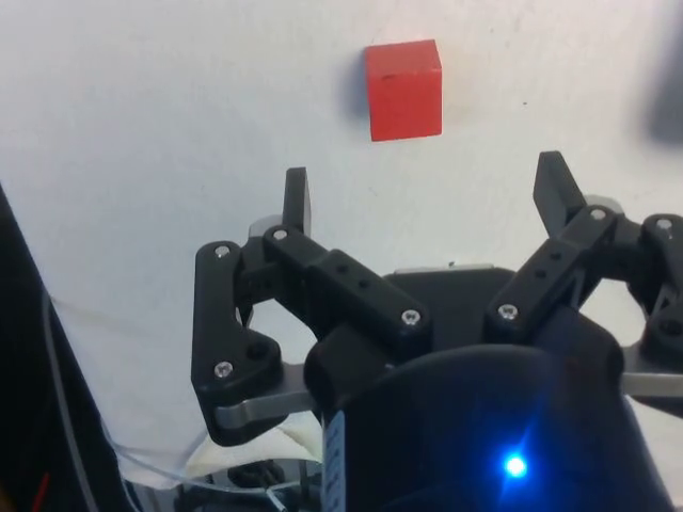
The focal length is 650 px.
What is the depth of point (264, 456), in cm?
74.8
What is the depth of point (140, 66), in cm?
47.8
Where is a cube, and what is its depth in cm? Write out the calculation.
Pixel: (402, 90)
Edges: (400, 43), (409, 138)
Size in the image = sqrt((409 - 400)^2 + (138 - 43)^2) = 95 px
Physical size ≈ 6.7 cm
Depth = focal length * physical size / size in the image = 650 * 6.7 / 95 = 45.8 cm
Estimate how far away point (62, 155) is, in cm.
52.7
